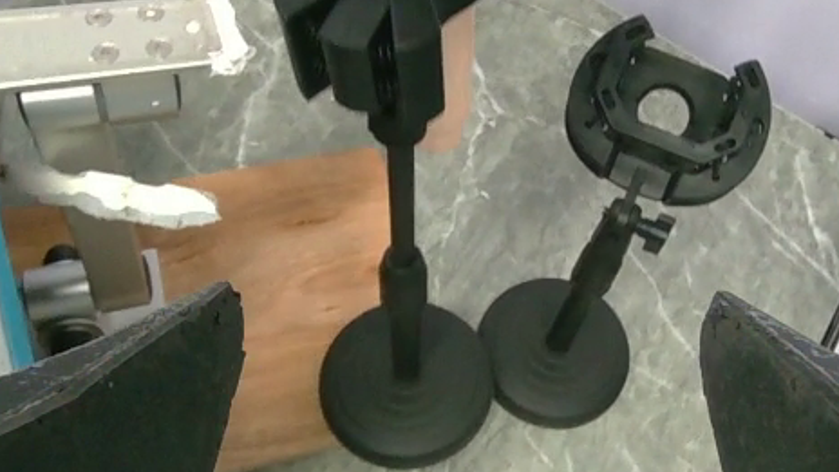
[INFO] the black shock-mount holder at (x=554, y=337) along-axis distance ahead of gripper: 18.8cm
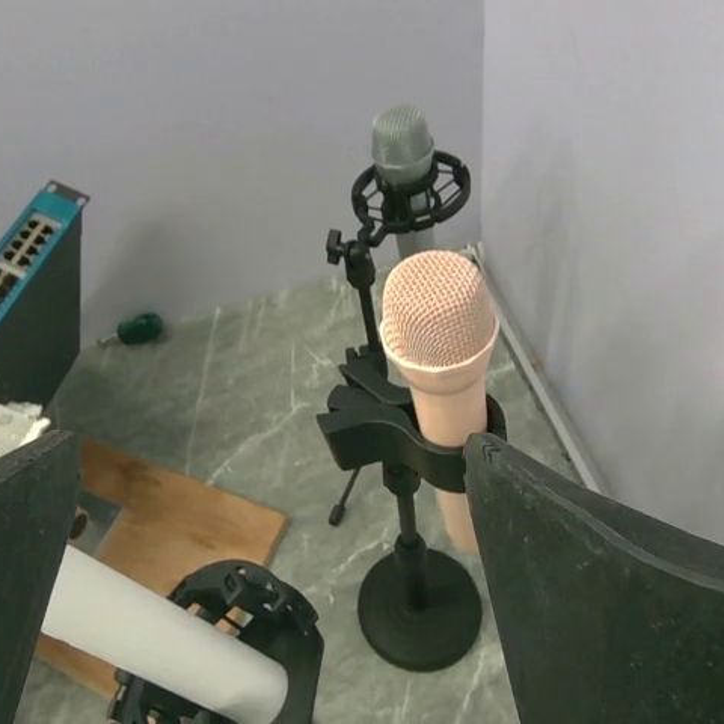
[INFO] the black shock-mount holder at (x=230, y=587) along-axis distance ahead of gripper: 3.6cm
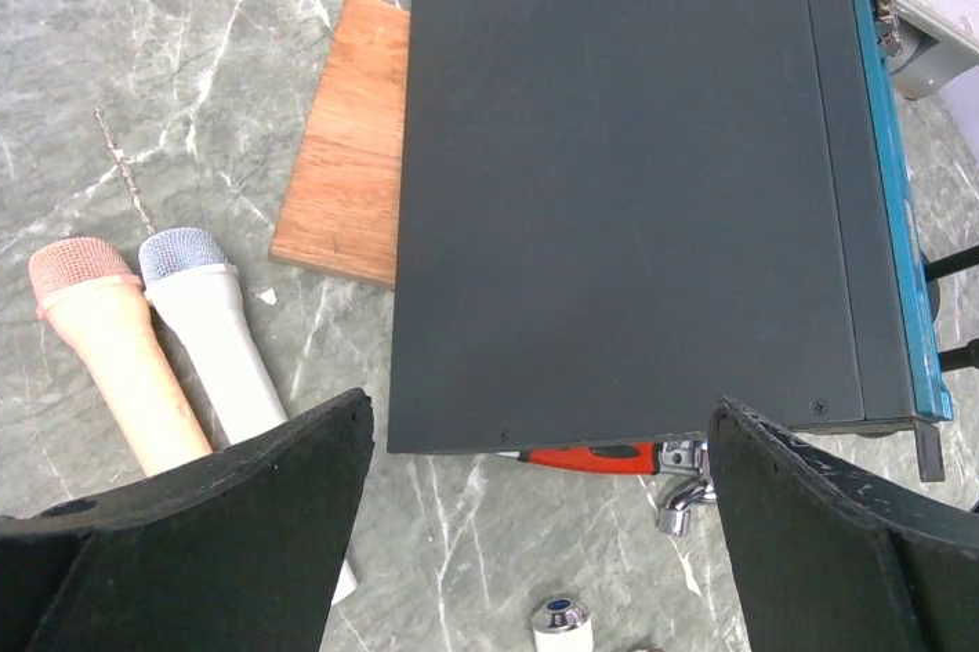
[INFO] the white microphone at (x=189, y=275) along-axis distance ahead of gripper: 14.9cm
